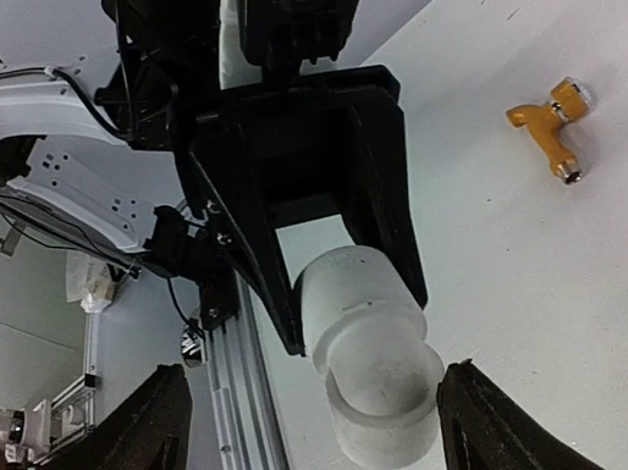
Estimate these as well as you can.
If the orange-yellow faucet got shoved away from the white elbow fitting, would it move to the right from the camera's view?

yes

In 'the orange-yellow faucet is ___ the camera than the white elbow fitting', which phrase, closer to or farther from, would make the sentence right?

farther from

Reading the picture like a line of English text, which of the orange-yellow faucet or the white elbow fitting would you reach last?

the orange-yellow faucet

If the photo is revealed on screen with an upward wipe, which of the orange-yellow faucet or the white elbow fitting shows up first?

the white elbow fitting

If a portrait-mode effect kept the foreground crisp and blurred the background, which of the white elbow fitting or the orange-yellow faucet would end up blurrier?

the orange-yellow faucet

